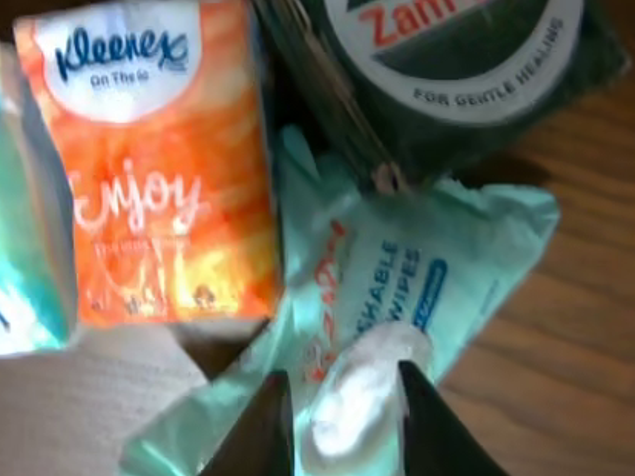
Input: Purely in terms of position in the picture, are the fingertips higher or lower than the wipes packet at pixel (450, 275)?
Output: lower
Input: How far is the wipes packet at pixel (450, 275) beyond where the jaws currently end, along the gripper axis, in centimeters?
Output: roughly 3.1cm
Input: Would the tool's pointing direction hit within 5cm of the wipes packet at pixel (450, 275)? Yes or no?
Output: yes
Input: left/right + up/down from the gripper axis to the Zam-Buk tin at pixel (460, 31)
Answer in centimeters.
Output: right: 2.6cm / up: 6.6cm
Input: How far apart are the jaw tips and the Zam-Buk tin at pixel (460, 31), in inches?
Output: roughly 3.1in
